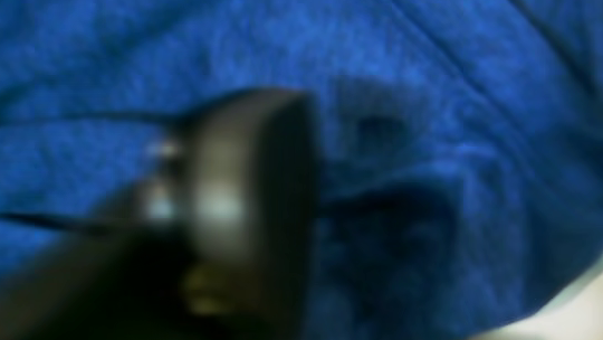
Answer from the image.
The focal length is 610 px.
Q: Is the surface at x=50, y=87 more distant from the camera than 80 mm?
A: yes
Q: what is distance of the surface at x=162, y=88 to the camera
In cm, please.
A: It's roughly 14.7 cm from the lens.
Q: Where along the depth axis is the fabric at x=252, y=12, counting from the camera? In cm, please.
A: Somewhere near 13.2 cm.
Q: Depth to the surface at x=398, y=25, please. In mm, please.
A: Roughly 114 mm.
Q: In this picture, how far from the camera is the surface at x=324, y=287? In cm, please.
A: 12.5 cm from the camera.
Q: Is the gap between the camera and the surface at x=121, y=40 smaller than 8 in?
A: yes
